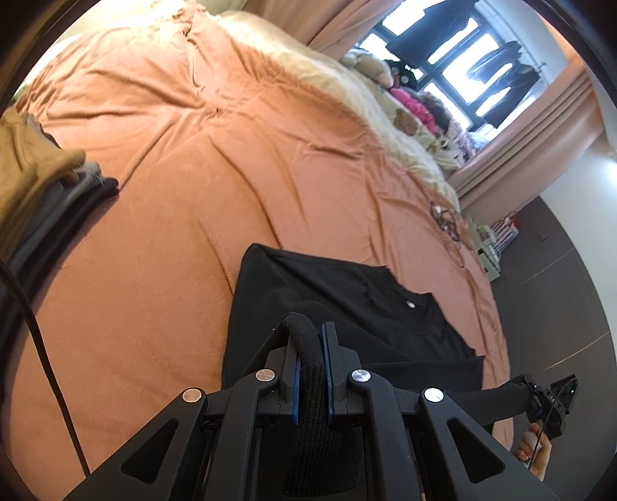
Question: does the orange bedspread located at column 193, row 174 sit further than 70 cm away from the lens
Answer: no

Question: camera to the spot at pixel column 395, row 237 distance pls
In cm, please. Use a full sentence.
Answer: The camera is separated from the spot at pixel column 395, row 237 by 51.3 cm.

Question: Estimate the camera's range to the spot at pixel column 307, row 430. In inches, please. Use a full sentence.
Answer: The spot at pixel column 307, row 430 appears at a camera distance of 2.7 in.

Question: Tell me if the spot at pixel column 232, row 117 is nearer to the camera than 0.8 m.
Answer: yes

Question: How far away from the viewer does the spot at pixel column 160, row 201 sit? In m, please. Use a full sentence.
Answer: The z-distance from the camera to the spot at pixel column 160, row 201 is 0.234 m.

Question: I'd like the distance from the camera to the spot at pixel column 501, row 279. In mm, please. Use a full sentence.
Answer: Looking through the camera, the spot at pixel column 501, row 279 is about 1424 mm away.

